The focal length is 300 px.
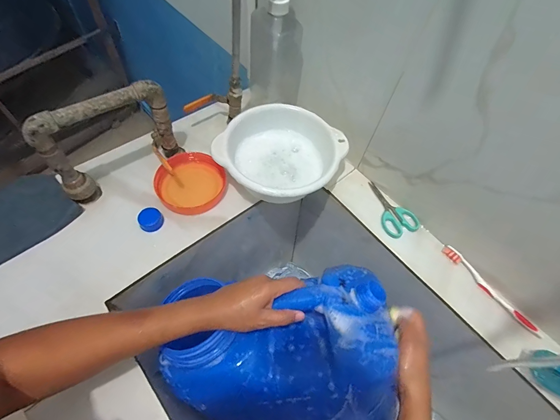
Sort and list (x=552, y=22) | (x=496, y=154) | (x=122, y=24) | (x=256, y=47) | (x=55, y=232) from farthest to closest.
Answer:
(x=122, y=24), (x=256, y=47), (x=55, y=232), (x=496, y=154), (x=552, y=22)

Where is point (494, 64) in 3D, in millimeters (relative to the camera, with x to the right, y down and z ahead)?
(242, -164, 339)

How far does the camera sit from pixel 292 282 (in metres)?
0.393

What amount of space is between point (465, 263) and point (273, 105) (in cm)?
43.7

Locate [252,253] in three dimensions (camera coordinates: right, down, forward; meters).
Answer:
(-0.077, 0.119, 0.833)

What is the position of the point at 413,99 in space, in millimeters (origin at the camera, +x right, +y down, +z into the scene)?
(195, -162, 441)

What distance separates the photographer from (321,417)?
1.415 feet

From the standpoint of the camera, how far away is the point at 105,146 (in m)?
0.570

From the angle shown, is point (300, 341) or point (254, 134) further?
point (254, 134)

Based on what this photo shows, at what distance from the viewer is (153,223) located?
0.507m

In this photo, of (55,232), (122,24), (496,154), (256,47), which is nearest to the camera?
(496,154)

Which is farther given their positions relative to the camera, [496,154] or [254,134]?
[254,134]

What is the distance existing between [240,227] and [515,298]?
47.0 centimetres

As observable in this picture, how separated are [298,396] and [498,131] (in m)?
0.427

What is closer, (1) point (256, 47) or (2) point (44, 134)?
(2) point (44, 134)

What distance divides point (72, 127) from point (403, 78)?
19.01 inches

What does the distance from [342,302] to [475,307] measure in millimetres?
261

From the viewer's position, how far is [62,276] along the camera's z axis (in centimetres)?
47.9

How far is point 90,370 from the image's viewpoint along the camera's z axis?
12.33 inches

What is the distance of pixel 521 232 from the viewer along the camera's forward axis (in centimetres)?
41.6

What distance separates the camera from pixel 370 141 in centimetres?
54.9

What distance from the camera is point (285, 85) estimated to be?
60.5cm
